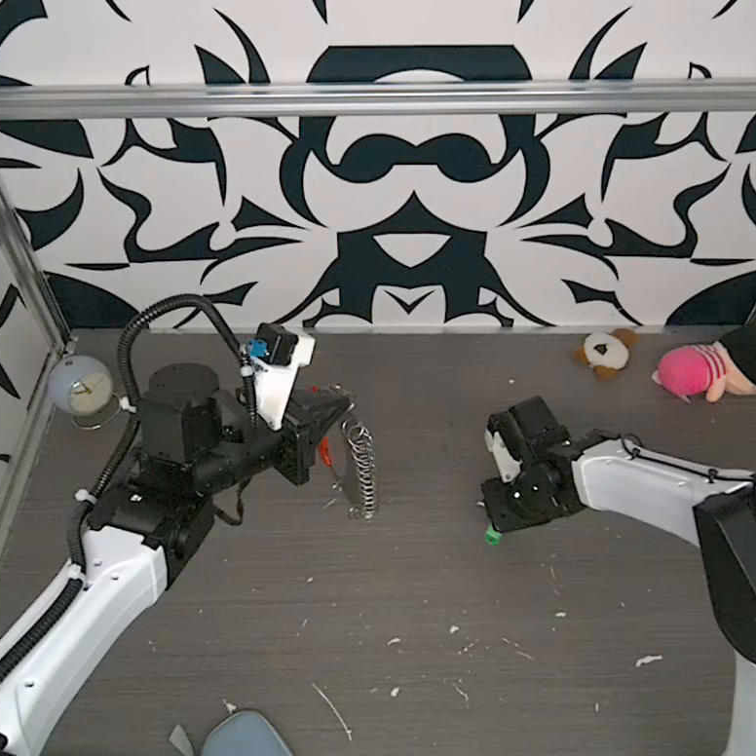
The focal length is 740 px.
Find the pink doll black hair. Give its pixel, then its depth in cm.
(747, 359), 112.0 cm
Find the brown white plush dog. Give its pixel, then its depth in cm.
(605, 355), 118.3 cm
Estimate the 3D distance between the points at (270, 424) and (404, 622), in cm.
36.7
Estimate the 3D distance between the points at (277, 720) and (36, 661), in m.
0.435
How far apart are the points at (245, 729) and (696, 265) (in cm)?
96.2
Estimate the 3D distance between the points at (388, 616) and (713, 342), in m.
0.670
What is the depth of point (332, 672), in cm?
88.2
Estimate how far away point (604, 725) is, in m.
0.843
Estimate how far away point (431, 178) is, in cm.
107.5
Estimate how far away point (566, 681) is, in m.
0.883
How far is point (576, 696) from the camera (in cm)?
86.2
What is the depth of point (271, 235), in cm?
113.7
